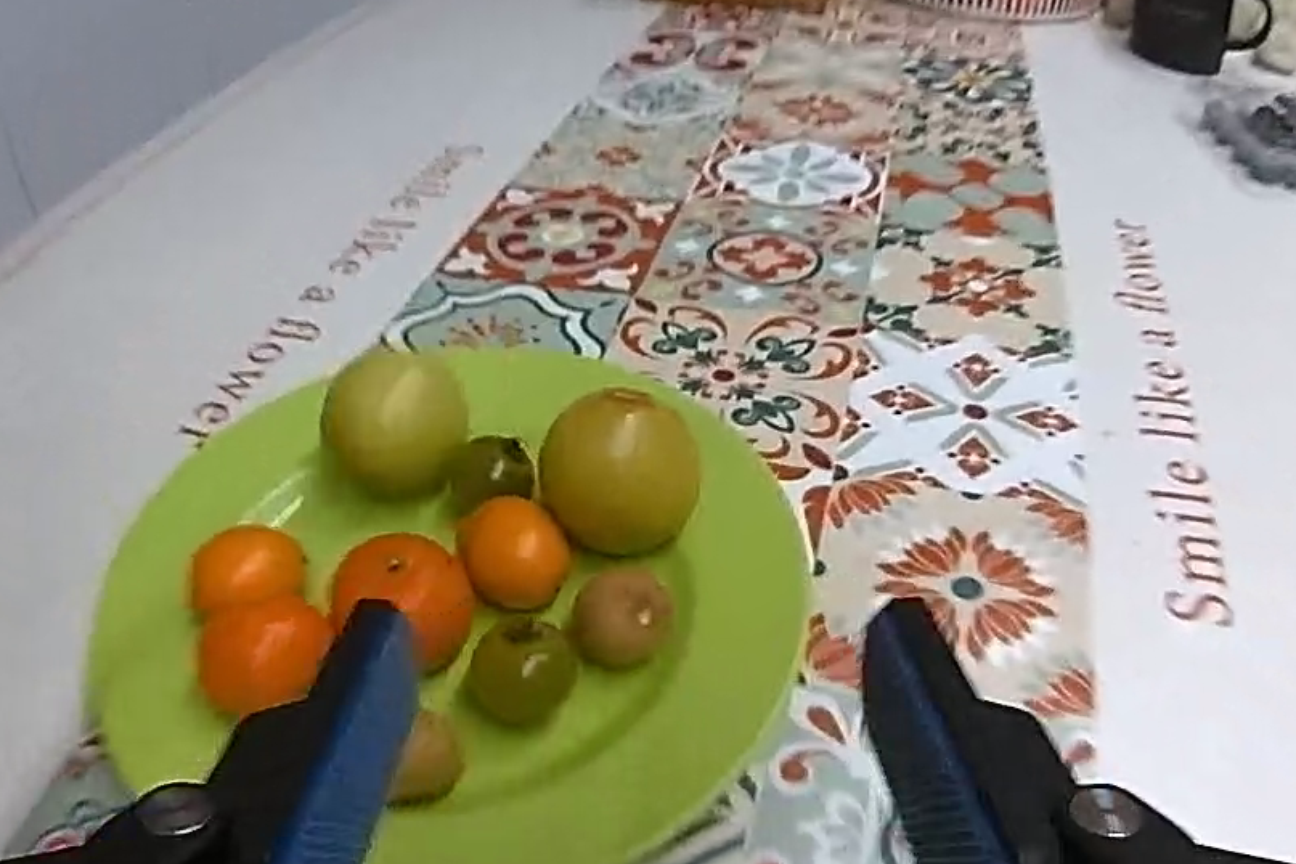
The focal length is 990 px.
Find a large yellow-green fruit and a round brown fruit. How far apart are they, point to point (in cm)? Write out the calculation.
Large yellow-green fruit: at (620, 453), depth ≈ 28.5 cm
Round brown fruit: at (620, 612), depth ≈ 26.3 cm
Gap across the image ≈ 4.1 cm
Depth gap = 28.5 - 26.3 = 2.2 cm
Distance = √(gap across the image² + depth gap²) = √(4.1² + 2.2²) = 4.7 cm
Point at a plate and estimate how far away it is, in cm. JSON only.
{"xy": [558, 808], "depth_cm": 22.7}
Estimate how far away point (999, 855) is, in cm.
7.6
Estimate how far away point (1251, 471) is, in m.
0.327
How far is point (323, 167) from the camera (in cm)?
56.8
